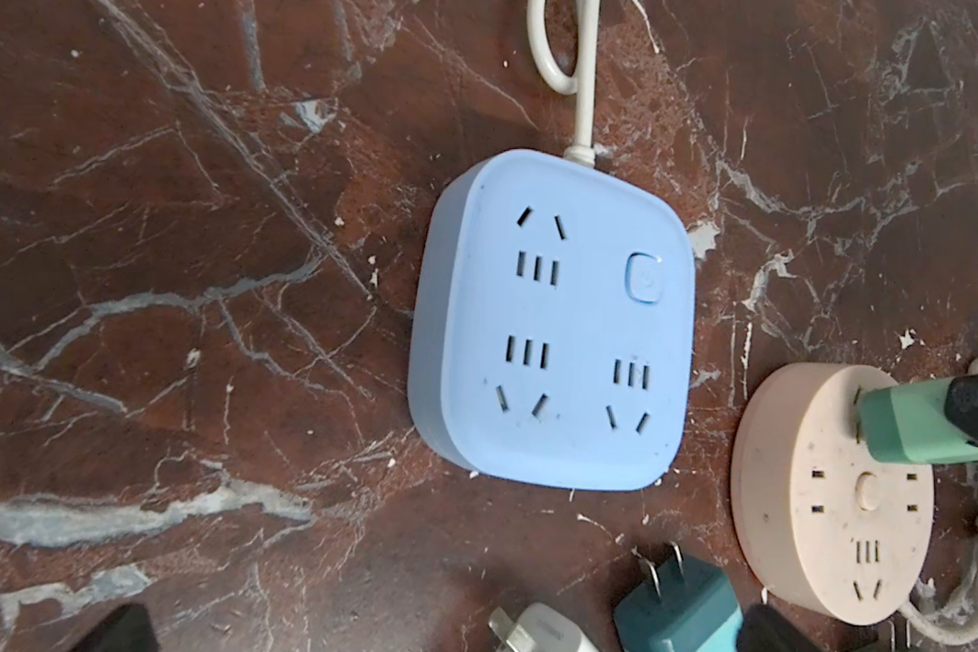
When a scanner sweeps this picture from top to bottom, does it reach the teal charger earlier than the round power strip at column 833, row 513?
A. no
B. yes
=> A
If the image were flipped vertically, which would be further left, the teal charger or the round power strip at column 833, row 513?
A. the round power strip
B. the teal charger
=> B
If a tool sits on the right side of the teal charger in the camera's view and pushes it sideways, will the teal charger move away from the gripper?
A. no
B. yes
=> A
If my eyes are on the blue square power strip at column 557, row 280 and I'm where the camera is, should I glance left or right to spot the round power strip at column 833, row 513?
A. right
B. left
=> A
